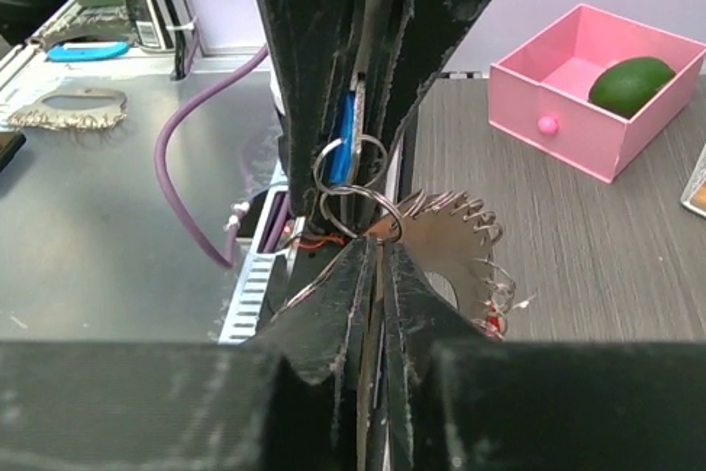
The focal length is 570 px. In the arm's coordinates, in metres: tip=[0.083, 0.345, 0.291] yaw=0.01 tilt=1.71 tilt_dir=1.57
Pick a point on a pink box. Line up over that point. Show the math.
Pink box: at (538, 87)
Going straight down, the gripper lands at: (377, 253)
Gap right in the picture ≈ 0.131 m
Gap up in the picture ≈ 0.364 m
Picture right, in the arm's axes = (cos(yaw), sin(yaw)) = (cos(0.01), sin(0.01)) = (1.000, 0.010)
Picture up, in the arm's axes = (-sin(yaw), cos(yaw)) = (-0.010, 1.000)
Move = gap right × picture right + gap up × picture up = 0.131 × (1.000, 0.010) + 0.364 × (-0.010, 1.000) = (0.127, 0.365) m
New position = tip + move = (0.083, 0.345) + (0.127, 0.365) = (0.210, 0.710) m
Distance to move = √(0.127² + 0.365²) = 0.386 m
Already lined up (within 0.02 m)? 0.386 ≥ 0.02, so no
